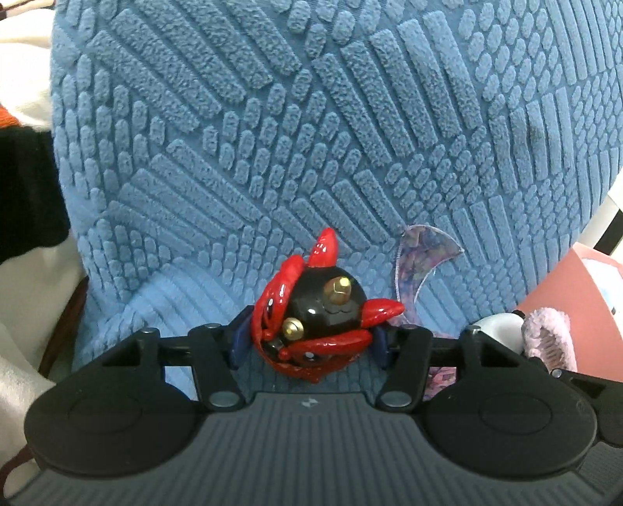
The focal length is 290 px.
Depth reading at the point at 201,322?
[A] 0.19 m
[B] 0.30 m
A
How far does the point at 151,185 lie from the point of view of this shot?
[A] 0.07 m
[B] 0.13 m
B
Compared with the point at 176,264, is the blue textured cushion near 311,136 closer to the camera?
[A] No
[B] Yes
B
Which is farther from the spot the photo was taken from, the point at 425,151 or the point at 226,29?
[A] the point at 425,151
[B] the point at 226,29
A
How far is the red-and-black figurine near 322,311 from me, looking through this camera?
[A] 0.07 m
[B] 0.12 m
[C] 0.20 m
B
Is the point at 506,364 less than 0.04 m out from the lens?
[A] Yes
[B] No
B
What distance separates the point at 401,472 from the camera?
0.04 m.
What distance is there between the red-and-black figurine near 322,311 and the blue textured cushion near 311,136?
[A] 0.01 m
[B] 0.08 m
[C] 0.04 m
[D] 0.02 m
B
